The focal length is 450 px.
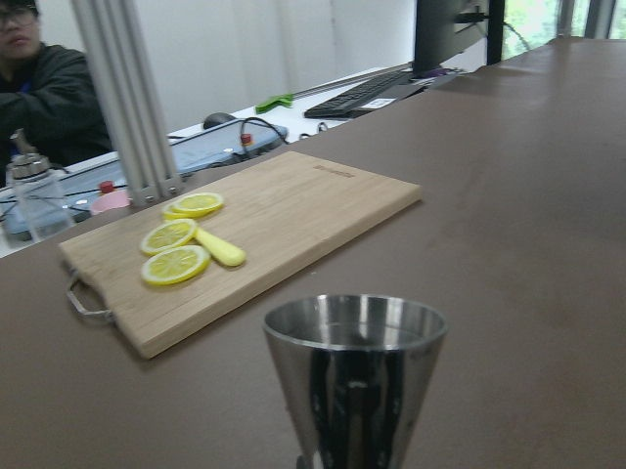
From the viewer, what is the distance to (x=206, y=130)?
1.03m

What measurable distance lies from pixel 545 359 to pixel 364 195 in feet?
0.86

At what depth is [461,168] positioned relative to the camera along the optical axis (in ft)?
1.87

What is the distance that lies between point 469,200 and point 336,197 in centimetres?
14.6

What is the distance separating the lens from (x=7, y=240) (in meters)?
0.64

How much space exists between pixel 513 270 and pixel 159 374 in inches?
11.69

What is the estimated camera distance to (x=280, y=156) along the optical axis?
65.4 centimetres

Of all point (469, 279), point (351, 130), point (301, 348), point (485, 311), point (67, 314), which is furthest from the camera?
point (351, 130)

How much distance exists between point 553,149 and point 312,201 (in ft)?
1.05

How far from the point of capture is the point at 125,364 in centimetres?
34.8

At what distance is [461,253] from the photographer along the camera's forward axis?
0.42 meters

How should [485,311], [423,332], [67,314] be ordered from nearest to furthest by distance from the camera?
1. [423,332]
2. [485,311]
3. [67,314]

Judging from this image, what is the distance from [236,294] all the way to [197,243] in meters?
0.10

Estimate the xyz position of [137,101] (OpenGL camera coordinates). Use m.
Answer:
(-0.211, 0.163, -0.544)

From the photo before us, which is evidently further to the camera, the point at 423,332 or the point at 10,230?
the point at 10,230

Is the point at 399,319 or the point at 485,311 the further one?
the point at 485,311

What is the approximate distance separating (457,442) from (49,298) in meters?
0.38

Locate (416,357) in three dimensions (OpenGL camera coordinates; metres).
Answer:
(0.023, -0.027, -0.103)

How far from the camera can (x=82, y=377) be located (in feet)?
1.12

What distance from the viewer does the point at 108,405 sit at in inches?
12.51

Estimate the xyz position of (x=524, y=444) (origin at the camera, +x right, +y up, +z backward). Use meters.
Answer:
(0.119, -0.117, -0.255)

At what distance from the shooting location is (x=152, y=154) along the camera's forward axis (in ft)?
1.90

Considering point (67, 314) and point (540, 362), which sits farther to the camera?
point (67, 314)
